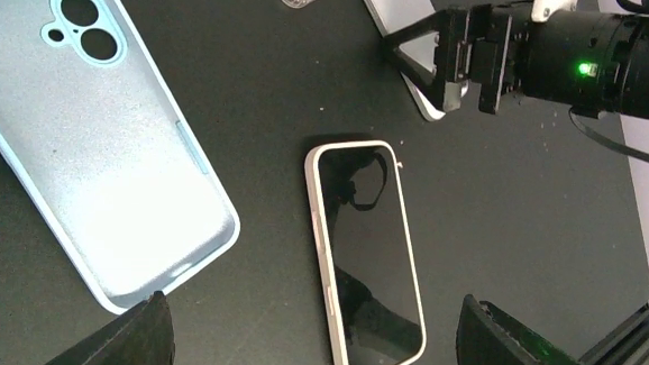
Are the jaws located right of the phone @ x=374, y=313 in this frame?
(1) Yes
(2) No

2

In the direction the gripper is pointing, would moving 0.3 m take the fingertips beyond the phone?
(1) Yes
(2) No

1

